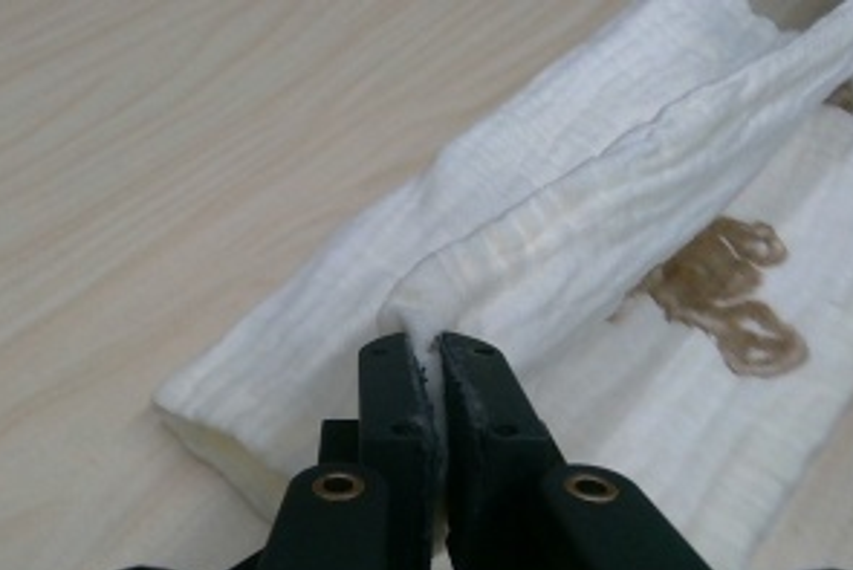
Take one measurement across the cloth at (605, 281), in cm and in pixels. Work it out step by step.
Actual size ≈ 15.4 cm
Edges: (473, 129), (789, 491)
Apparent size = √((789 − 473)² + (491 − 129)²) = 481 px
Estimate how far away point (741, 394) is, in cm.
17.7
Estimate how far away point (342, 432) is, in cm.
9.4
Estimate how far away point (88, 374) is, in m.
0.176
